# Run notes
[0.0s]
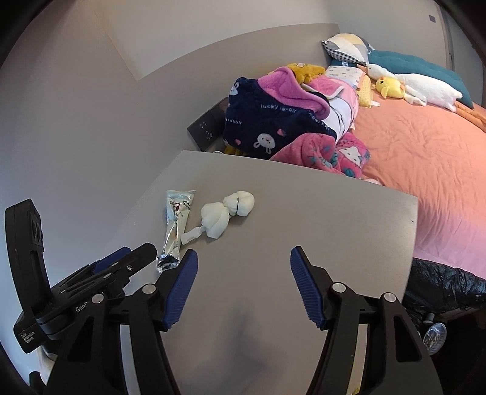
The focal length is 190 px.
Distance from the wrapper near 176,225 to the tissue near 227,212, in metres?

Looks like 0.086 m.

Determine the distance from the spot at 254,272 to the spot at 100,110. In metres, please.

The distance is about 0.406 m.

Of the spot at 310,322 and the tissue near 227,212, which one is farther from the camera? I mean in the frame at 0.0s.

The tissue near 227,212, I'd say.

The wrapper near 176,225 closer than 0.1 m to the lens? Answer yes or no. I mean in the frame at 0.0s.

no

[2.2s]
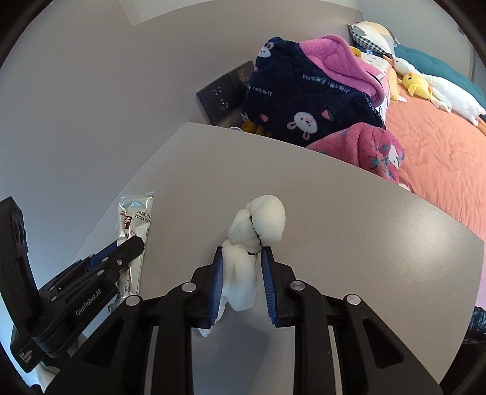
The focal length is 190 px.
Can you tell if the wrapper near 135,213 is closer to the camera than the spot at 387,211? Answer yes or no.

no

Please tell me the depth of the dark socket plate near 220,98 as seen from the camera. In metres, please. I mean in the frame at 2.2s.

Depth: 0.334 m.

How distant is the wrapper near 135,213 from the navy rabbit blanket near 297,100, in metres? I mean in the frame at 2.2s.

approx 0.293 m

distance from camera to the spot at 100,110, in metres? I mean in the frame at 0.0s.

The spot at 100,110 sits about 0.256 m away.

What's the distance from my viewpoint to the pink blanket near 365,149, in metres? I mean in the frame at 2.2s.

The depth is 0.204 m.

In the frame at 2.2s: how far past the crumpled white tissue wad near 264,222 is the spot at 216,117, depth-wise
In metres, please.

Depth difference is 0.242 m.

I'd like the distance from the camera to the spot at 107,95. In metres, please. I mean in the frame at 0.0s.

Around 0.254 m.

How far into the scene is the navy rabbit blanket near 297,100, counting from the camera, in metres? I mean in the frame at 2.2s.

The camera is 0.269 m from the navy rabbit blanket near 297,100.

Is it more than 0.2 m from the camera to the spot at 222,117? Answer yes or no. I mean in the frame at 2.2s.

yes

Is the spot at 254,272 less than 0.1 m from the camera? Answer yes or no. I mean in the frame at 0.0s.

no

